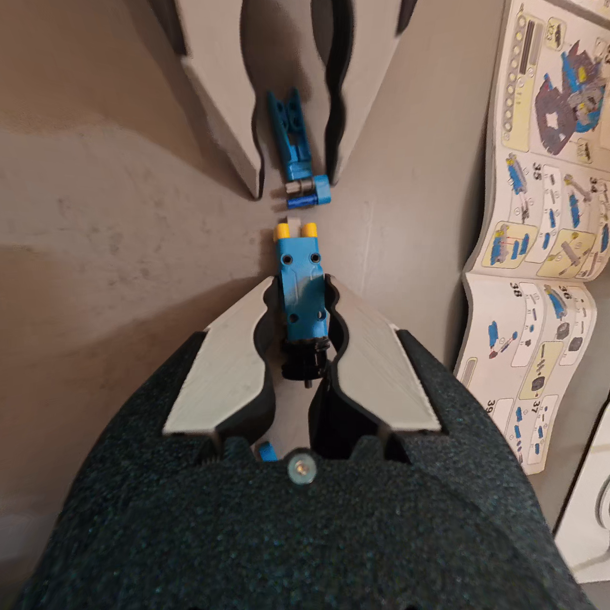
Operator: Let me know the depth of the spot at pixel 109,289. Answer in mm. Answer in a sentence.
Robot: From where the picture was taken, the spot at pixel 109,289 is about 137 millimeters away.
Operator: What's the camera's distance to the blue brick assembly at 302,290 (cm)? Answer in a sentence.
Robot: Relative to the camera, the blue brick assembly at 302,290 sits at a depth of 14.2 centimeters.
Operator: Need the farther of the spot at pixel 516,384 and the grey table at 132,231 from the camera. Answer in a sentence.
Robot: Between the spot at pixel 516,384 and the grey table at 132,231, the more distant from the lens is the spot at pixel 516,384.
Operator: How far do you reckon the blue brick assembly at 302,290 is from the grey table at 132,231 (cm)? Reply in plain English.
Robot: Straight-line distance, the blue brick assembly at 302,290 to the grey table at 132,231: 9.6 centimeters.
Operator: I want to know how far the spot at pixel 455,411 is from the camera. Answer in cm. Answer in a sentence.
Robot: The spot at pixel 455,411 has a depth from the camera of 6.6 centimeters.
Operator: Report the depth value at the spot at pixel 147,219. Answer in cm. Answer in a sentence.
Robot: The range from the camera to the spot at pixel 147,219 is 13.7 centimeters.
